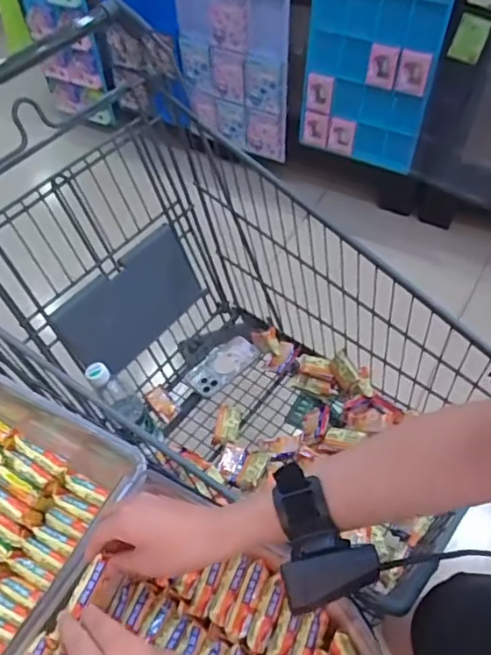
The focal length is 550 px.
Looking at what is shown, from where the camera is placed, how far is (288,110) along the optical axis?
5.868 feet

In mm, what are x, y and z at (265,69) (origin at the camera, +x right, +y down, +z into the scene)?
(58, -767, 1695)

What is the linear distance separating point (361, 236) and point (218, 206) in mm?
1001

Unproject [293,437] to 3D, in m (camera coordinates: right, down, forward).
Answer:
(0.082, 0.190, 0.949)

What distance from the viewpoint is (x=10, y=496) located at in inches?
23.44

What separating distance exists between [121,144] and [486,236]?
1.280 m

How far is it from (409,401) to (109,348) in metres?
0.508

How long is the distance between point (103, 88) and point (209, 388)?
1478 mm

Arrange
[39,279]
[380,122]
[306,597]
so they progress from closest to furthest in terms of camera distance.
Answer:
[306,597] → [39,279] → [380,122]

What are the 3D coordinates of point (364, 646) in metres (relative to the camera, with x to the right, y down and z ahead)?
(0.099, 0.267, 0.452)

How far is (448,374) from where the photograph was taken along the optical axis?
2.684 feet

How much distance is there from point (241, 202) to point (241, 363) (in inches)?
12.30

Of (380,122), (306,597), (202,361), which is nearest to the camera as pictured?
(306,597)

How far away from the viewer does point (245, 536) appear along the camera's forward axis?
39.5 centimetres

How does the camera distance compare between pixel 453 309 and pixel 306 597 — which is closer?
pixel 306 597

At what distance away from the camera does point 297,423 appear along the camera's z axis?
3.214 feet

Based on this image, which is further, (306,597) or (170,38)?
(170,38)

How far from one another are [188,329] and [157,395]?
0.137 meters

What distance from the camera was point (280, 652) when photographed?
455 millimetres

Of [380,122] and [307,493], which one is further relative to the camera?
[380,122]

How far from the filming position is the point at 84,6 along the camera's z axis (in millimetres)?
1813

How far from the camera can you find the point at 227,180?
0.912m

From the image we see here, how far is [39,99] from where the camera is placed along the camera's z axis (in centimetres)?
227.9
